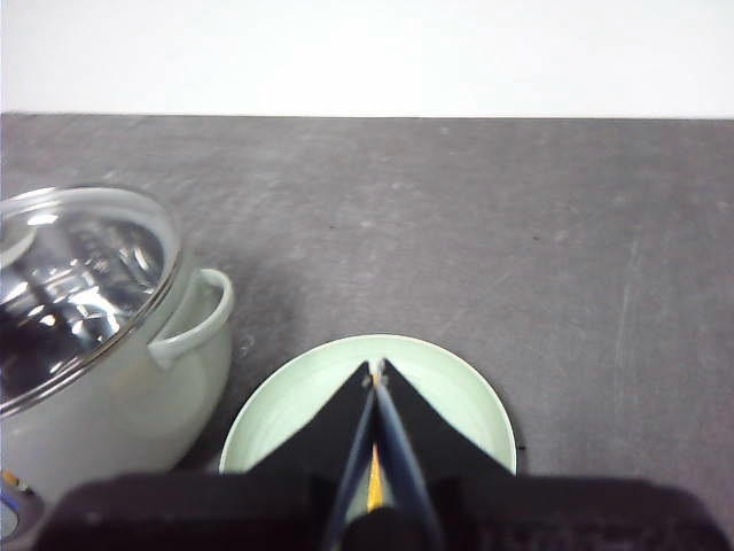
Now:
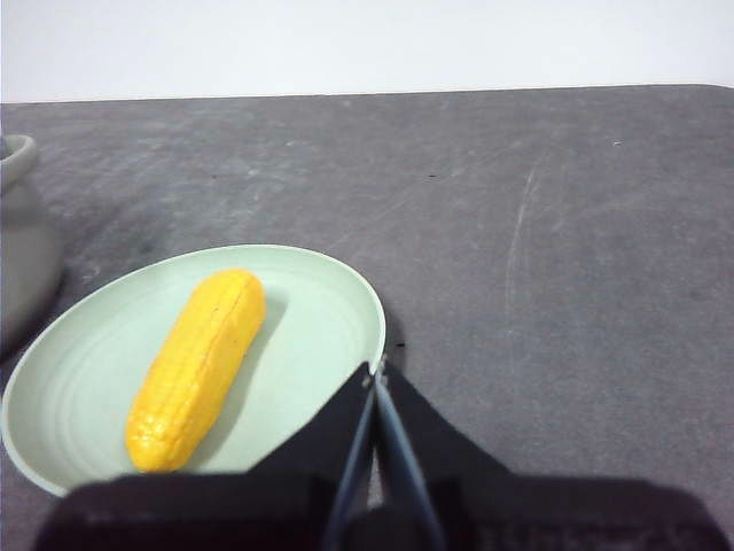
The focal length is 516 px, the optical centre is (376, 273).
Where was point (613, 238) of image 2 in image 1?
[715, 335]
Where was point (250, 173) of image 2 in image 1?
[363, 225]
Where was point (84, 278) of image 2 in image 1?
[243, 349]
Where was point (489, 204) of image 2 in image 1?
[594, 282]
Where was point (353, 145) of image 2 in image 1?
[456, 191]
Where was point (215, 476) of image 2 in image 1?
on the gripper
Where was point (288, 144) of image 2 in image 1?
[394, 187]
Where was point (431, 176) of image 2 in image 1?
[535, 238]
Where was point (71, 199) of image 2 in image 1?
[212, 248]
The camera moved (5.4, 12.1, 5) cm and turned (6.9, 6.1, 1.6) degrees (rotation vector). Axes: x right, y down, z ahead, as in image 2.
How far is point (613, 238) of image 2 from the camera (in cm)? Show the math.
In image 1: (715, 335)
Lens distortion: small
With the camera's turn undone = (715, 335) rotated by (-6.9, -6.1, -1.6) degrees = (649, 385)
Parallax in y = 385 - 238 = 147 px
Pixels from centre = 385 - 273 = 112 px
Depth = (focal length * move down - pixels from centre * move ahead) / parallax = (516 * 12.1 - 112 * 5) / 147 = (6243.6 - 560) / 147 = 5683.6 / 147 = 38.7 cm
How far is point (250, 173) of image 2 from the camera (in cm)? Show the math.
In image 1: (363, 225)
Lens distortion: small
With the camera's turn undone = (363, 225) rotated by (-6.9, -6.1, -1.6) degrees = (307, 288)
Parallax in y = 288 - 173 = 115 px
Pixels from centre = 288 - 273 = 15 px
Depth = (focal length * move down - pixels from centre * move ahead) / parallax = (516 * 12.1 - 15 * 5) / 115 = (6243.6 - 75) / 115 = 6168.6 / 115 = 53.6 cm
